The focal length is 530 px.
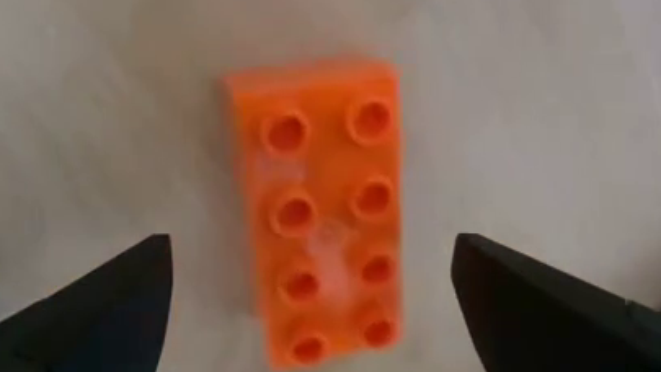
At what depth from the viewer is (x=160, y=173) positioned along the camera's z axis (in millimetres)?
123

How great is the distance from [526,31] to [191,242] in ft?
0.334

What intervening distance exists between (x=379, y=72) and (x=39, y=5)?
7.4 centimetres

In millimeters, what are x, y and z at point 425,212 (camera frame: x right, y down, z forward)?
(26, 7, 153)

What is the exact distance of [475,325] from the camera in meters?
0.102

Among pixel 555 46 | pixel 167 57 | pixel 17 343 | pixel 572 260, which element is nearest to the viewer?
pixel 17 343

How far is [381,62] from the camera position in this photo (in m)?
0.129

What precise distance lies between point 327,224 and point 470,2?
65mm

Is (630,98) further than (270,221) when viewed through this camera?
Yes

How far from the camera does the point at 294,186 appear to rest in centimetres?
11.9

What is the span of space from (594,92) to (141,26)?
0.407 ft

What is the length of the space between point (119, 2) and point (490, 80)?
9.5cm

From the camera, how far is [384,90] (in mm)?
118

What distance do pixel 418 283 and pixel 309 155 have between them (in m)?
0.065

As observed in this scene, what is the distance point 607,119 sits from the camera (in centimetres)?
16.2

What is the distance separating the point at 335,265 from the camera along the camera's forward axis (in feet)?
0.433

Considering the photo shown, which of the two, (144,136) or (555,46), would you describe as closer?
(144,136)

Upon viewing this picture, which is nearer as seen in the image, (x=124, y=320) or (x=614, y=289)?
(x=124, y=320)

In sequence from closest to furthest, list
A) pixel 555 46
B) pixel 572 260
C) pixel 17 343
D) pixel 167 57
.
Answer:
pixel 17 343
pixel 167 57
pixel 555 46
pixel 572 260

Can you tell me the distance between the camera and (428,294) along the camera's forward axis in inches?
6.51

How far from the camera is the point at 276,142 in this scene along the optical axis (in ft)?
0.371

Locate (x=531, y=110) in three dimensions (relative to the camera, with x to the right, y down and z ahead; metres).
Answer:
(0.054, -0.021, 0.152)

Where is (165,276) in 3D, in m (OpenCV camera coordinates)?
(-0.030, 0.017, 0.095)
